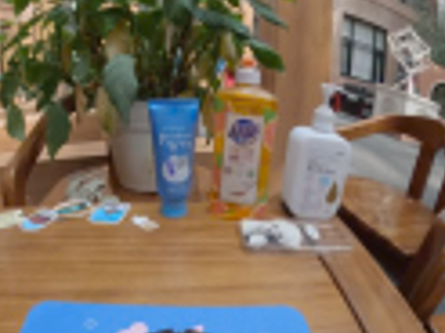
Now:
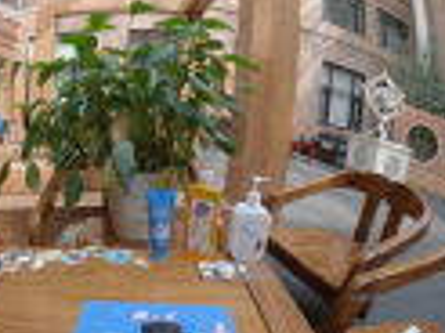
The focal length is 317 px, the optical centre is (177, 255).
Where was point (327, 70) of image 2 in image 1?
[348, 23]
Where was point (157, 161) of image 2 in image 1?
[170, 86]
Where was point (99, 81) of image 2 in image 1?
out of view
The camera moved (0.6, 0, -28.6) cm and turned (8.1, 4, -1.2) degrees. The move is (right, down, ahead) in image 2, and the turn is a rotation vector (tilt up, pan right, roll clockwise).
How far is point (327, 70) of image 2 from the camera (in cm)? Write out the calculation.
Match in image 1: (348, 23)
Lens distortion: too large to triangulate
Depth by eye ≈ 623.2 cm
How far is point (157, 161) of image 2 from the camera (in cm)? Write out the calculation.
Match in image 1: (170, 86)
Lens distortion: too large to triangulate
Depth by eye ≈ 109.8 cm
